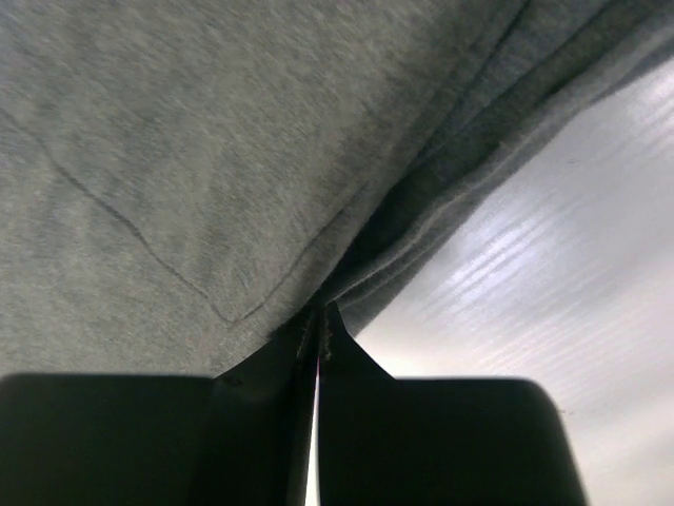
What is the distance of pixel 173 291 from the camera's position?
0.15 m

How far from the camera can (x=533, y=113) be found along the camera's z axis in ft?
0.35

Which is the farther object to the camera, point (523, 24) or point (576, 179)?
point (576, 179)

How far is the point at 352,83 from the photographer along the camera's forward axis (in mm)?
112

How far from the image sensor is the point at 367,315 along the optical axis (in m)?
0.16

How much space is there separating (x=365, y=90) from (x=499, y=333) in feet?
0.33

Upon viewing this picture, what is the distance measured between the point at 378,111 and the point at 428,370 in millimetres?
104

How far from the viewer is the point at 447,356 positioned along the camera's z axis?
0.531 ft

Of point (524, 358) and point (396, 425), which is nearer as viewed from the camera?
point (396, 425)

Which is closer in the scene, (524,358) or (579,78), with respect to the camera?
(579,78)

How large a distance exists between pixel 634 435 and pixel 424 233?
12.3 centimetres

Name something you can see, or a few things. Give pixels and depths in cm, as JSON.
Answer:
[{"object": "shorts", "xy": [211, 158], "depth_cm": 12.9}]

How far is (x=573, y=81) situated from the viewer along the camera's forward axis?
10.3cm

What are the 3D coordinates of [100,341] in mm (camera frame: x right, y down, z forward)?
(-102, 36, 176)

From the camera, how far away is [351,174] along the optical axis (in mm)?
125

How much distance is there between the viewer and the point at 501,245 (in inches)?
5.39

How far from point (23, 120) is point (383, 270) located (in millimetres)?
127

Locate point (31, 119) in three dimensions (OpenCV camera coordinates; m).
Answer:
(-0.099, -0.045, 0.133)
